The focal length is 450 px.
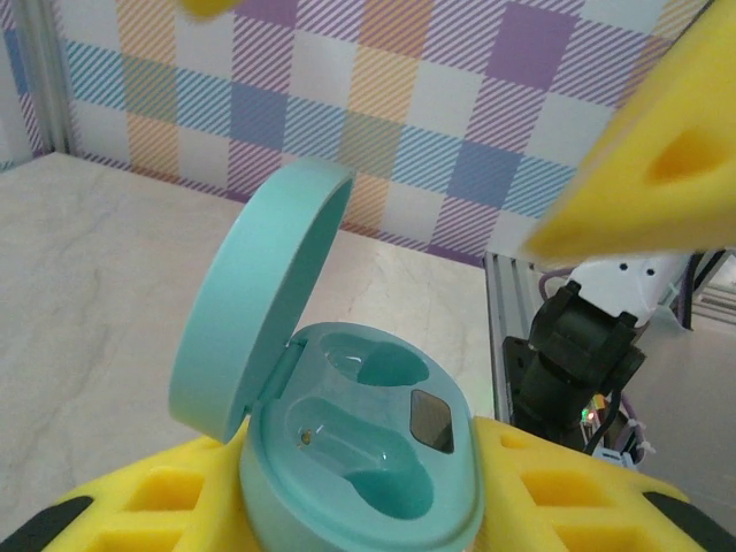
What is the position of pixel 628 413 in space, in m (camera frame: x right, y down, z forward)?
(0.283, 0.144, 0.475)

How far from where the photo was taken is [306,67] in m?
0.635

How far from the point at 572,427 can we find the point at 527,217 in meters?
0.351

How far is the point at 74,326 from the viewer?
0.434 meters

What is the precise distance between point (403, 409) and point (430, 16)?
616mm

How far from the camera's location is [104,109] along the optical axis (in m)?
0.725

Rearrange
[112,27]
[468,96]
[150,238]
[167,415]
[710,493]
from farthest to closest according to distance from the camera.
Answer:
1. [112,27]
2. [468,96]
3. [150,238]
4. [710,493]
5. [167,415]

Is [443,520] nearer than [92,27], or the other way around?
[443,520]

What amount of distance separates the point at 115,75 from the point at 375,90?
0.408 m

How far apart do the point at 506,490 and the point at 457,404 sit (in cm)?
2.5

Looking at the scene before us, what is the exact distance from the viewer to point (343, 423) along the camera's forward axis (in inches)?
2.94

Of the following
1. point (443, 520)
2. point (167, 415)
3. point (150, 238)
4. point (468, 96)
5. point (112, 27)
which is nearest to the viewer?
point (443, 520)

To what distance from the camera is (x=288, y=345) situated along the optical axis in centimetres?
8.8

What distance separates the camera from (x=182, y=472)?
0.067 metres

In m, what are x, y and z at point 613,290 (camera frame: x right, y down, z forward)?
(0.200, 0.010, 0.355)

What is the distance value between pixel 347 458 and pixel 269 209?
0.041 meters

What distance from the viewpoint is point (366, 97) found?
641 mm

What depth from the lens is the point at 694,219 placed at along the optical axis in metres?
0.046

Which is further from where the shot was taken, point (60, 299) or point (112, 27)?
point (112, 27)

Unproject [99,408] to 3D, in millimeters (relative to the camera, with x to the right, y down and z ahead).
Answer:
(-215, 108, 368)

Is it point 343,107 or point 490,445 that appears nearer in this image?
point 490,445

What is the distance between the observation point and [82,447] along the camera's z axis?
1.112ft

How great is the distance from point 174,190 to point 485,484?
71.2 cm
